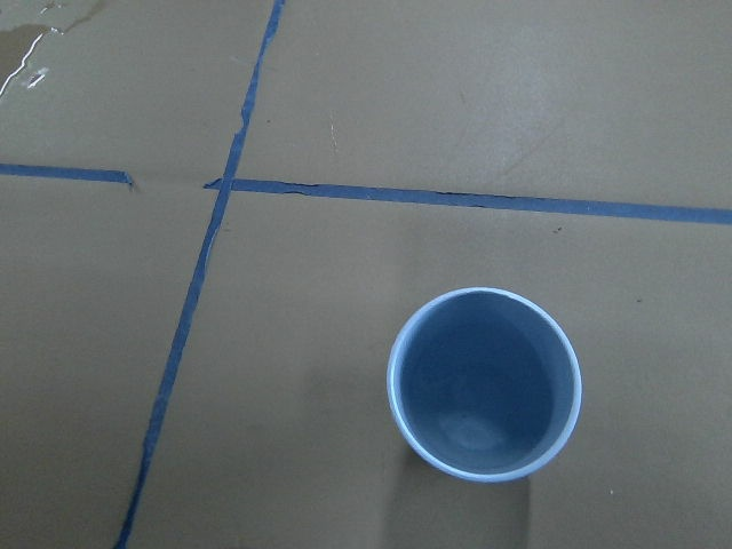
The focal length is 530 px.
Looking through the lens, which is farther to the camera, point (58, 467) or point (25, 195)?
point (25, 195)

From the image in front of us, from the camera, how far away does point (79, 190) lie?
42.3cm

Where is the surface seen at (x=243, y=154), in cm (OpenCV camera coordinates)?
(-9.6, -9.1, 40.8)

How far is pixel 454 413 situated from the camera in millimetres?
304

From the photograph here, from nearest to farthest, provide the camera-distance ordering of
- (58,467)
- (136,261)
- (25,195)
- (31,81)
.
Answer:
(58,467) < (136,261) < (25,195) < (31,81)

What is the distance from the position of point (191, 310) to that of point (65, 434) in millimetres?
114

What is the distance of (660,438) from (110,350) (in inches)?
13.80

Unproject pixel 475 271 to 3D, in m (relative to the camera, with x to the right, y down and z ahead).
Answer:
(0.070, -0.001, 0.342)

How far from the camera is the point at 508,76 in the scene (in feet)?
1.281

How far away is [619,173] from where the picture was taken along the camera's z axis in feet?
1.144

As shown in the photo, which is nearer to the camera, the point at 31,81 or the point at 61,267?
the point at 61,267

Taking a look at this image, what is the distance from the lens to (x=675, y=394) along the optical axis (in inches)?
11.70

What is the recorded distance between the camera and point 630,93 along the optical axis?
0.368 metres

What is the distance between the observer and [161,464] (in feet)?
1.092

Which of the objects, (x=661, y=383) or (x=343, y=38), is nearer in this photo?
(x=661, y=383)

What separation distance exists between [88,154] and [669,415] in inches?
18.01

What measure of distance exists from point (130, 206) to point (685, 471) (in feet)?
1.337

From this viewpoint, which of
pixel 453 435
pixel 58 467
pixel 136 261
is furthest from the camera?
pixel 136 261

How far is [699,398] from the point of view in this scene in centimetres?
29.4

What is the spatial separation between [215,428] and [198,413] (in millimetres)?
16

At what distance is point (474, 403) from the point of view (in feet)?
1.001

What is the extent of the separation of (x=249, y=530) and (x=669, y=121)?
374 millimetres

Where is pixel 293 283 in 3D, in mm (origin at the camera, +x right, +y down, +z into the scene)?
(-51, 7, 362)
